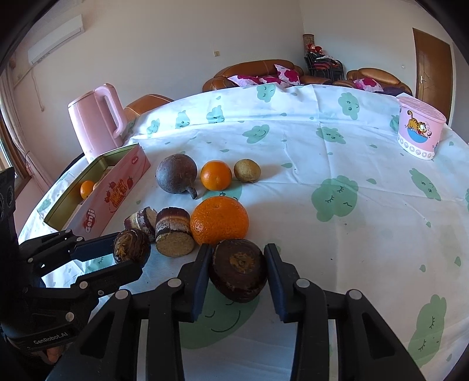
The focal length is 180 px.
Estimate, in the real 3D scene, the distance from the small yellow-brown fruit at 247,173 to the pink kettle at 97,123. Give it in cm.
About 48.0 centimeters.
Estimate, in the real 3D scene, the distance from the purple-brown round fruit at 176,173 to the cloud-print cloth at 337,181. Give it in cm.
About 17.4 centimeters.
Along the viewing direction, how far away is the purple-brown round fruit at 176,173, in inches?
About 7.3 inches.
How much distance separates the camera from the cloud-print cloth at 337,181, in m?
About 0.172 meters.
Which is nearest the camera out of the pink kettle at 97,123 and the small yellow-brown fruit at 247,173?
The small yellow-brown fruit.
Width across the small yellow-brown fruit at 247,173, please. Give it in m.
About 0.030 meters.
